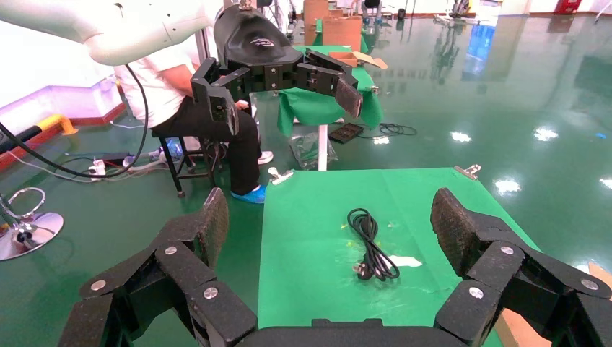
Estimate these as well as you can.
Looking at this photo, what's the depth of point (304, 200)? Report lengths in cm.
Looking through the camera, point (304, 200) is about 83.8 cm away.

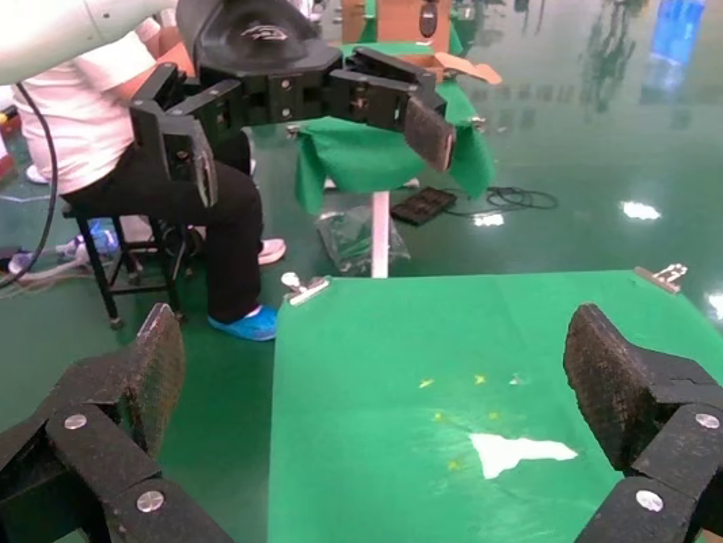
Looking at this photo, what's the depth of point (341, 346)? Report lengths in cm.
Looking through the camera, point (341, 346) is about 81.1 cm away.

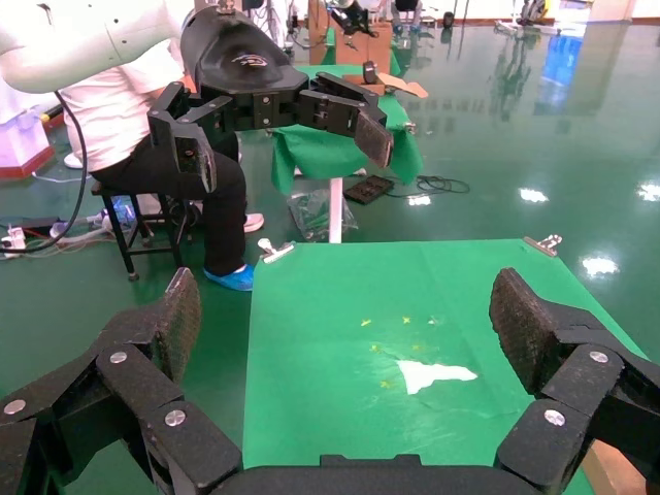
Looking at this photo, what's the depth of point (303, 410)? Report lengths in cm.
Looking through the camera, point (303, 410) is about 61.1 cm away.

